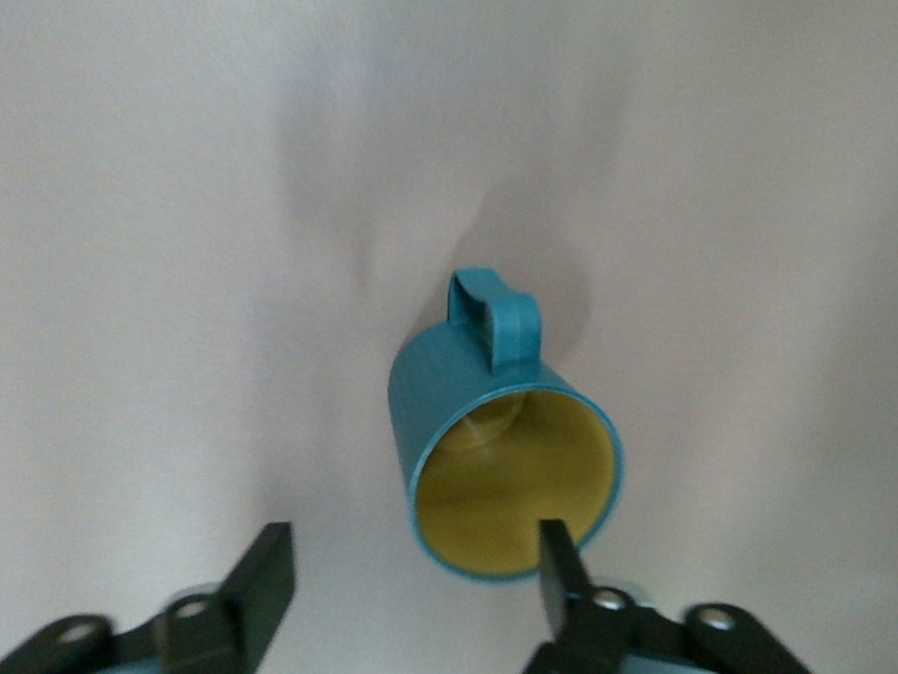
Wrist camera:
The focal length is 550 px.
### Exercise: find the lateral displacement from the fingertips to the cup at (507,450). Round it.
0.04 m right

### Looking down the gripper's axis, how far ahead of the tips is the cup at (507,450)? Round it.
0.09 m

